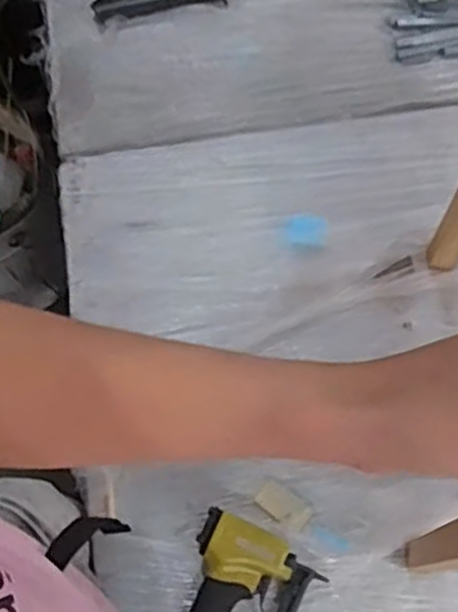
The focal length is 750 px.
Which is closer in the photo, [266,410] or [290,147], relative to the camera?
[266,410]

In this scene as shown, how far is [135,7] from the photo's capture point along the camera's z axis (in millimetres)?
1040

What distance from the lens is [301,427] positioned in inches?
10.87

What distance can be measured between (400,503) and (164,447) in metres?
0.545

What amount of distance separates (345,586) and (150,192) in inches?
20.42

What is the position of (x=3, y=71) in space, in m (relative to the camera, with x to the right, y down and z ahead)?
(-0.362, -0.375, 1.267)

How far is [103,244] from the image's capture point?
0.937m

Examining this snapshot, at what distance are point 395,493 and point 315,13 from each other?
642 mm

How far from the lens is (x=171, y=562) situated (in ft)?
2.577

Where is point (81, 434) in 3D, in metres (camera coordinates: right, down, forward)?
(-0.064, 0.056, 0.327)

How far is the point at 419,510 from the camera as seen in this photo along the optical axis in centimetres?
78.7

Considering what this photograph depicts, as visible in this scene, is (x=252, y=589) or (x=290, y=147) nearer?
(x=252, y=589)

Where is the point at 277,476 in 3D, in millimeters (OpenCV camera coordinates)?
(54, 188, 813)

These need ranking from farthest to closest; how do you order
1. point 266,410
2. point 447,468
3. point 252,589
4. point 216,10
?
point 216,10, point 252,589, point 266,410, point 447,468

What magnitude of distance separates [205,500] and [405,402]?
0.594 meters

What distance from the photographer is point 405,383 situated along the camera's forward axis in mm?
262

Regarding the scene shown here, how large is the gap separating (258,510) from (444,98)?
0.582 meters

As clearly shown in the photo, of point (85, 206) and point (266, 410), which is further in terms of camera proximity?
point (85, 206)

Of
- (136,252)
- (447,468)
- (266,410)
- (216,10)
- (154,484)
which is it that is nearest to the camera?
(447,468)

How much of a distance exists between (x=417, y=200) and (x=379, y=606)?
48.1cm

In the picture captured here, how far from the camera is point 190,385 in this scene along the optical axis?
11.69 inches

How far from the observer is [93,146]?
0.980m

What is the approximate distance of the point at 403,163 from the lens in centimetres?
95.4
